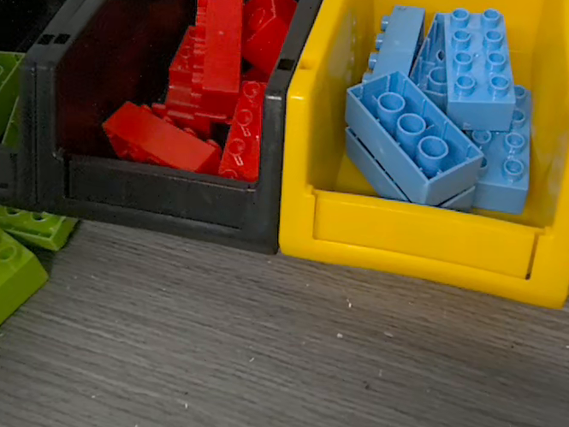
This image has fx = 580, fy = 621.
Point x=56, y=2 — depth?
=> 417 millimetres.
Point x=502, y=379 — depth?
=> 241 millimetres.
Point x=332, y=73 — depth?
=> 256 millimetres.
